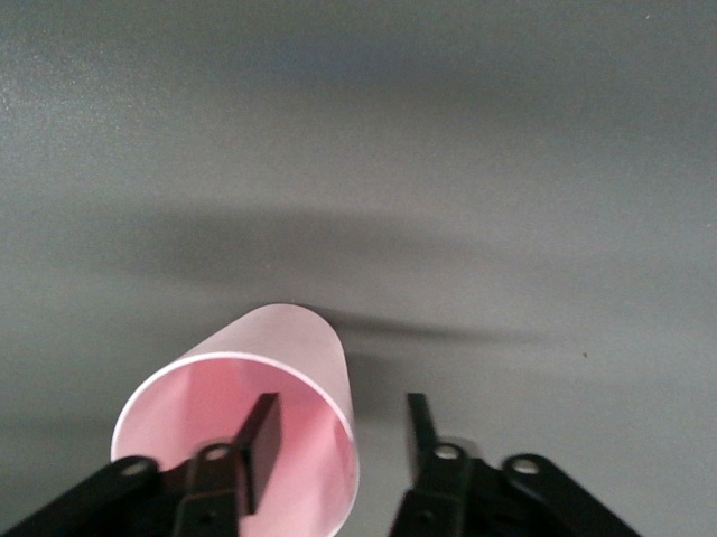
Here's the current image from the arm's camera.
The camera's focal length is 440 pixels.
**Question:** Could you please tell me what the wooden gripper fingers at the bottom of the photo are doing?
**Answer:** The gripper fingers aren't wooden; they look like black metal or plastic, and one reaches into the cup's opening.

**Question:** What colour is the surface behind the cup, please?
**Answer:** Grey

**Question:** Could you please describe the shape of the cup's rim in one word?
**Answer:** Round

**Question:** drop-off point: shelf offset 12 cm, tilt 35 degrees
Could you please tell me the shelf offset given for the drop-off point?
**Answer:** 12 cm

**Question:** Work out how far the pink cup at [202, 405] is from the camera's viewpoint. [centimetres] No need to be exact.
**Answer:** approximately 17 cm

